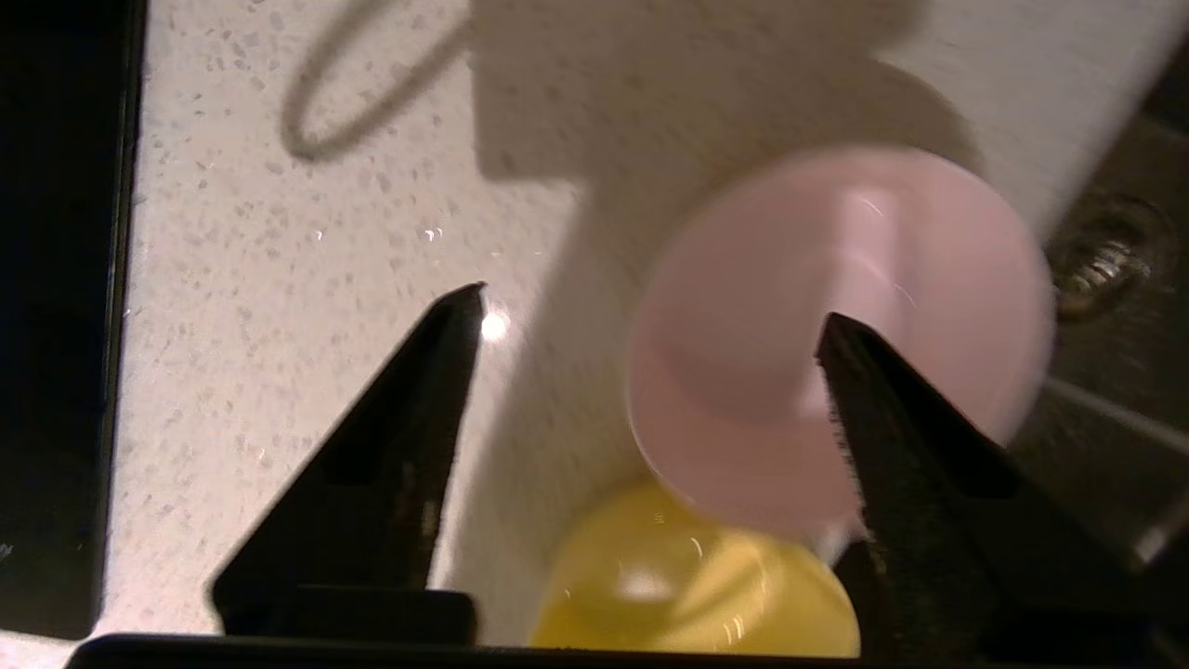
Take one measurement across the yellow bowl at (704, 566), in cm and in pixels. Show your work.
Actual size ≈ 11.6 cm
Endpoints: (555, 562), (831, 570)
Size in the image = √((831 - 555)² + (570 - 562)²) = 276 px
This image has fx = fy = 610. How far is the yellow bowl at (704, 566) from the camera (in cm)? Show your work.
Distance = focal length × actual size / size in the image = 610 × 11.6 / 276 = 25.6 cm
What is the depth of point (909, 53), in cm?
19.1
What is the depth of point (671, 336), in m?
0.216
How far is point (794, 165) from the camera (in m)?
0.198
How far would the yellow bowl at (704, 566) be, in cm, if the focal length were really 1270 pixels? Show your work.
Distance = focal length × actual size / size in the image = 1270 × 11.6 / 276 = 53.4 cm
